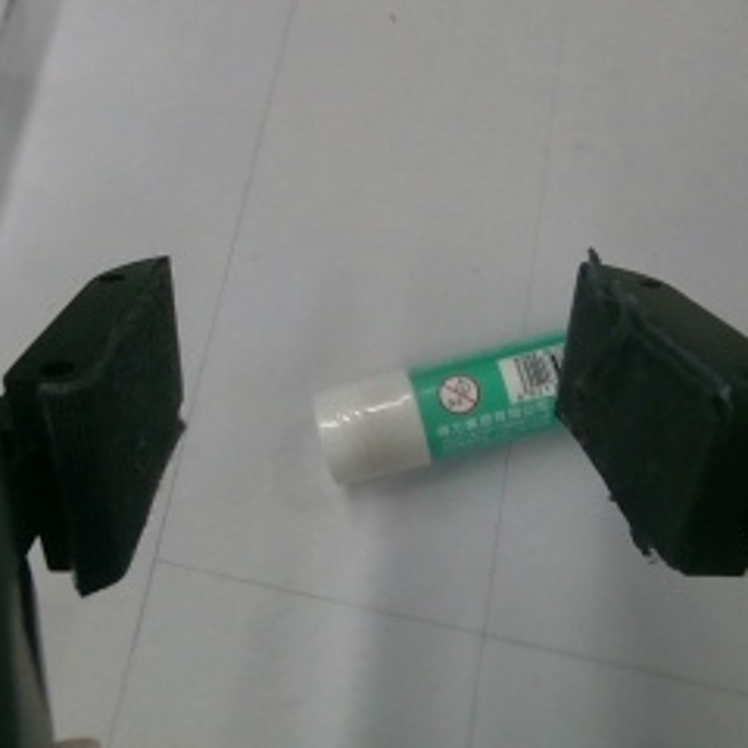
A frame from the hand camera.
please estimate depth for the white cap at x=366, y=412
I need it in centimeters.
16.8 centimeters
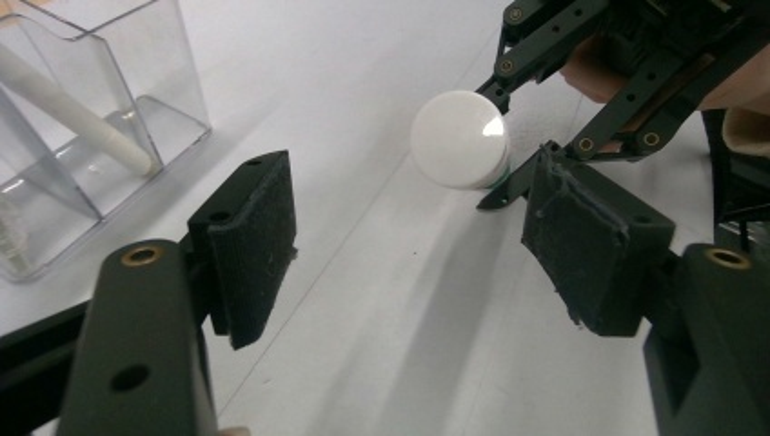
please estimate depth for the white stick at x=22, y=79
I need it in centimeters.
13.7 centimeters
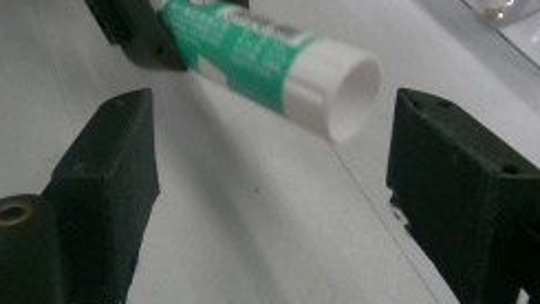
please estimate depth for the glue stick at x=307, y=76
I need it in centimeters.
12.2 centimeters
